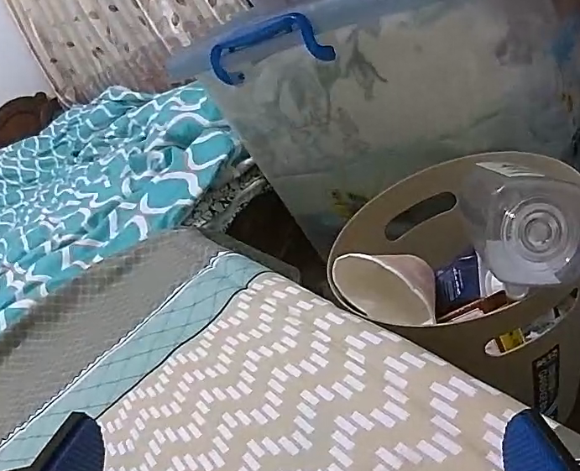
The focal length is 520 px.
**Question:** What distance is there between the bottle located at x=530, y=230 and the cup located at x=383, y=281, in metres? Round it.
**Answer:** 0.13 m.

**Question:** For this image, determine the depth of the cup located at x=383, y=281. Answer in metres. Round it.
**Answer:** 0.37 m.

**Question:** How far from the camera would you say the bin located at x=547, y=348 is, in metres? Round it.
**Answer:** 0.32 m.

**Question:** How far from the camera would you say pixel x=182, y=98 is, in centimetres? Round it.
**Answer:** 103 cm.

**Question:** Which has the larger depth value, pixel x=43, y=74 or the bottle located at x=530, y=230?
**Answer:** Pixel x=43, y=74.

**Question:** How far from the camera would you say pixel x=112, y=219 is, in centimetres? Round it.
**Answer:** 81 cm.

